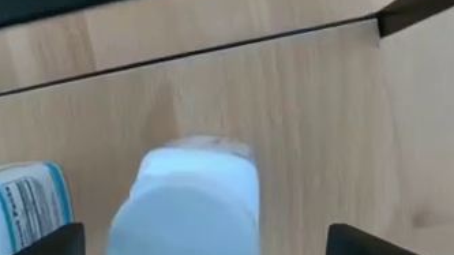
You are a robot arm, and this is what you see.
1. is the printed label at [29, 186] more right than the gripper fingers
No.
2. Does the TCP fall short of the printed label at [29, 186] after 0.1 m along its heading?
No.
